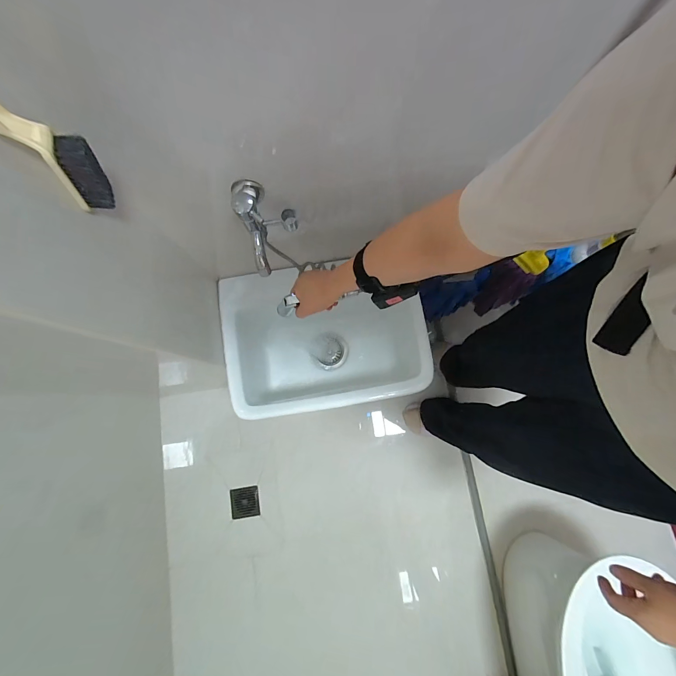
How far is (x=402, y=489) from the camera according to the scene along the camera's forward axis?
1376 mm

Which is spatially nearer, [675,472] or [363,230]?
[675,472]

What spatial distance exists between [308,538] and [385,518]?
324mm

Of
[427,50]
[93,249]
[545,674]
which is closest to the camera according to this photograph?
[427,50]

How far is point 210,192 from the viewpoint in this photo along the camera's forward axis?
0.517 meters

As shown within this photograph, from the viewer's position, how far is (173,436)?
1212 millimetres

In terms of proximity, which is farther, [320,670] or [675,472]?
[320,670]

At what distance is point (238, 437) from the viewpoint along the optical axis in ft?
4.007

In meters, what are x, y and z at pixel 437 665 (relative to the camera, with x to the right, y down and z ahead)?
(0.359, 1.183, 1.166)

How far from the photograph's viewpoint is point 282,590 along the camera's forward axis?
1.302m

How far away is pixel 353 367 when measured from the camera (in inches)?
39.26

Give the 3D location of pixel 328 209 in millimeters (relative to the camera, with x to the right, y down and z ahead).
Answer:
(-19, -257, 646)

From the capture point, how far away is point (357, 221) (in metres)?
0.677

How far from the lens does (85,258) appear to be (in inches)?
24.76

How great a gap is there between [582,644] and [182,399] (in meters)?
1.458

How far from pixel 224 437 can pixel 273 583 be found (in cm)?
65.0

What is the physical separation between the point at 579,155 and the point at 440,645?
161.2 cm

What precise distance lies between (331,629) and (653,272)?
1577mm

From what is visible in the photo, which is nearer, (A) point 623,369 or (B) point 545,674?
(A) point 623,369

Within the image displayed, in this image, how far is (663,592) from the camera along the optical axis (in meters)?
0.399

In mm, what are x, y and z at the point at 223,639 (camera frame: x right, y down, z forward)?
(-433, 1139, 1220)

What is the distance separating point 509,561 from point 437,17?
1388mm

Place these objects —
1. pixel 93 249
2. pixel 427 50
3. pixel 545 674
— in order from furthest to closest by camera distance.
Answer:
1. pixel 545 674
2. pixel 93 249
3. pixel 427 50
